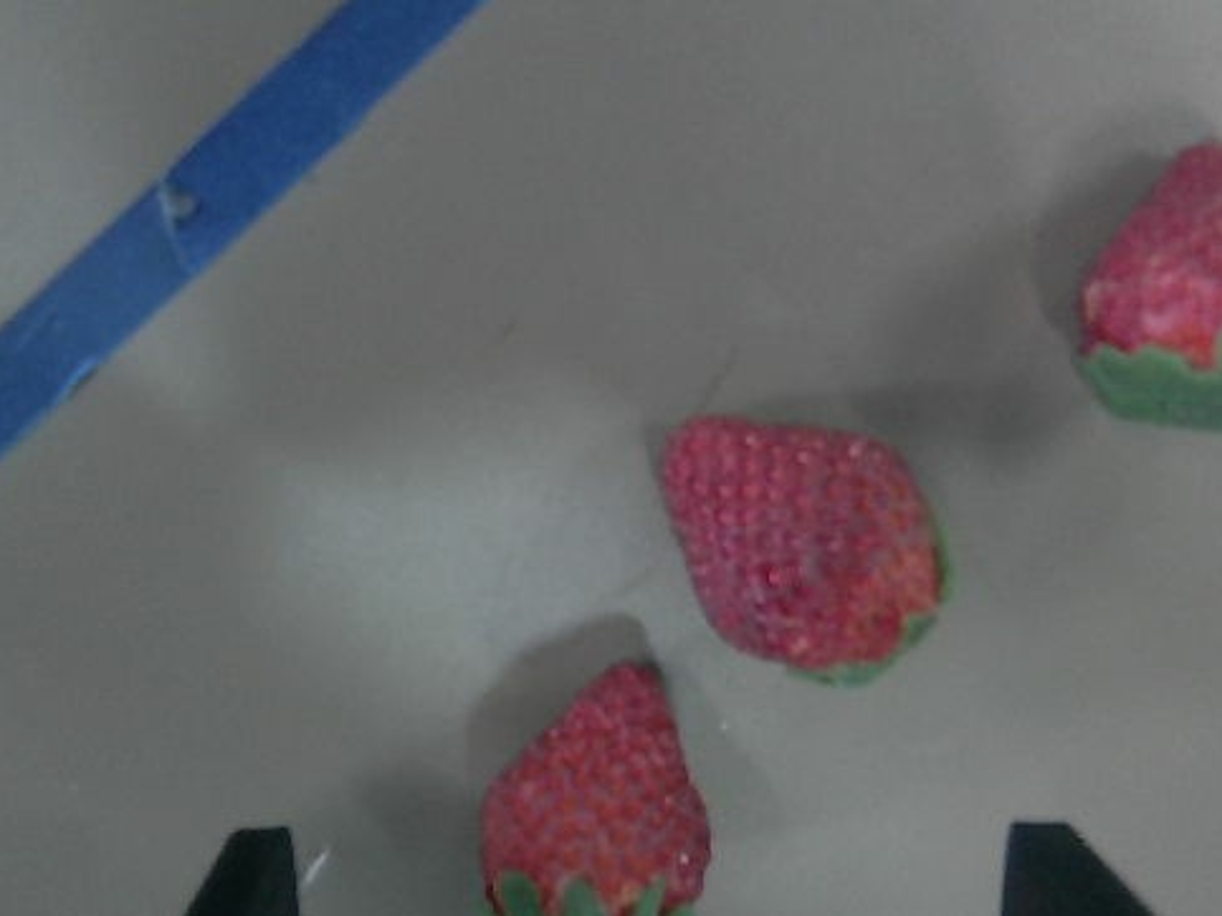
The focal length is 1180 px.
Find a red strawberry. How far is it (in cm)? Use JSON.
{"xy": [805, 530], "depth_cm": 13.9}
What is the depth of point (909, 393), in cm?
16.3
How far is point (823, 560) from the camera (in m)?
0.138
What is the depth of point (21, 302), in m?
0.127
